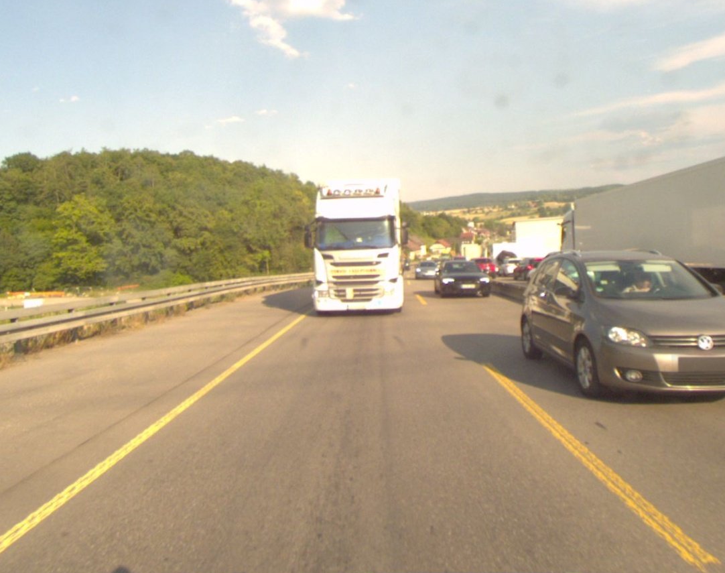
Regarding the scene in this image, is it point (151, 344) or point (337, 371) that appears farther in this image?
point (151, 344)

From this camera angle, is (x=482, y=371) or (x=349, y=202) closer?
(x=482, y=371)

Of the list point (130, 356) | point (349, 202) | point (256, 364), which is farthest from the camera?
point (349, 202)

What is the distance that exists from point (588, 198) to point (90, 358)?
21.1 m

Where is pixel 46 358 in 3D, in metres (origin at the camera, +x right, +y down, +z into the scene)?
(-5.98, 1.34, 11.62)

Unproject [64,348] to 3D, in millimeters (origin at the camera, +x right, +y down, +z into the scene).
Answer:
(-6094, 1239, 12542)

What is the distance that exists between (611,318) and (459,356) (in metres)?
3.43

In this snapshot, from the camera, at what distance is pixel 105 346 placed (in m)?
13.2

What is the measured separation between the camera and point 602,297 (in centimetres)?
862

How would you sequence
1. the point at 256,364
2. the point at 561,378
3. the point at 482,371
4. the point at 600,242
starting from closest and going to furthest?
1. the point at 561,378
2. the point at 482,371
3. the point at 256,364
4. the point at 600,242

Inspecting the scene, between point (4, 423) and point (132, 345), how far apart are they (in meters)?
6.14

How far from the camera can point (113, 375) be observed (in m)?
9.54

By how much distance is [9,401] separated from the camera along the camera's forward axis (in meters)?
7.99

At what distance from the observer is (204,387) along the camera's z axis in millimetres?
8420

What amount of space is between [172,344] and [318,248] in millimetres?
5141

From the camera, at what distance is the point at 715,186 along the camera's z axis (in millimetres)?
15974

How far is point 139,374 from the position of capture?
9523 mm

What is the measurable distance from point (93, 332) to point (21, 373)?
4783mm

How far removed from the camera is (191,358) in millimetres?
10872

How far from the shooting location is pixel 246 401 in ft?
24.7

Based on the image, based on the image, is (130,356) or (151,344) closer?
(130,356)

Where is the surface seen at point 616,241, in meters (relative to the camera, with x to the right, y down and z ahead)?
(9.53, -1.71, 22.81)

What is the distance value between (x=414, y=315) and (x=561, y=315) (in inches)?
397
